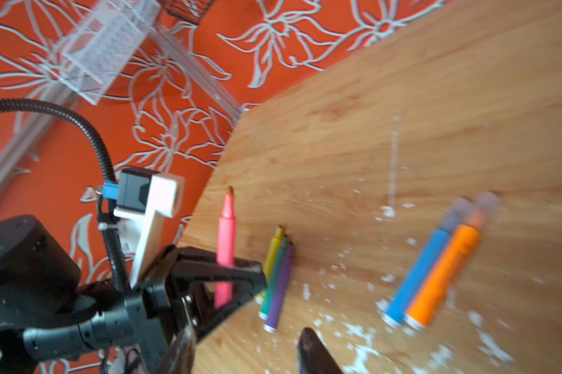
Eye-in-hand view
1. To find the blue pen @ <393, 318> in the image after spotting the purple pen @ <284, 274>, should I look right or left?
right
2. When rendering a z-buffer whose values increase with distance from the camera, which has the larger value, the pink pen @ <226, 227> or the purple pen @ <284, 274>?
the purple pen
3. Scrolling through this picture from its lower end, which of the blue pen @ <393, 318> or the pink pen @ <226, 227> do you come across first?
the blue pen
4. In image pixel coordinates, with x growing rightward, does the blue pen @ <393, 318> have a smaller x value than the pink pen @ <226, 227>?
no
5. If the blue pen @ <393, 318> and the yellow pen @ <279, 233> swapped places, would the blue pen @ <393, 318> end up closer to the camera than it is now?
no
